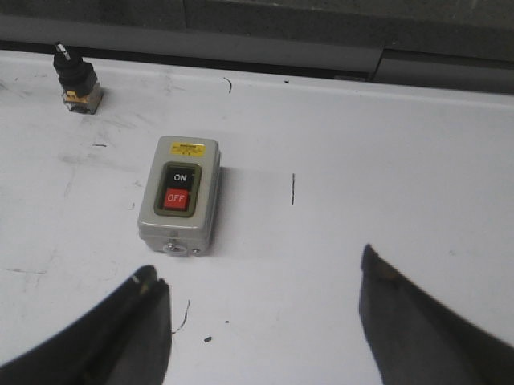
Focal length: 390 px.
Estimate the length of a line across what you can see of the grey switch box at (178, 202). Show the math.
Actual span: about 10.6 cm
Opposite edges: (170, 254), (189, 137)
Span in the image = sqrt((189 - 170)^2 + (254 - 137)^2) = 119 px
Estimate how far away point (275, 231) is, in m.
0.369
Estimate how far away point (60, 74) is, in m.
0.397
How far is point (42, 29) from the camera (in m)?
0.469
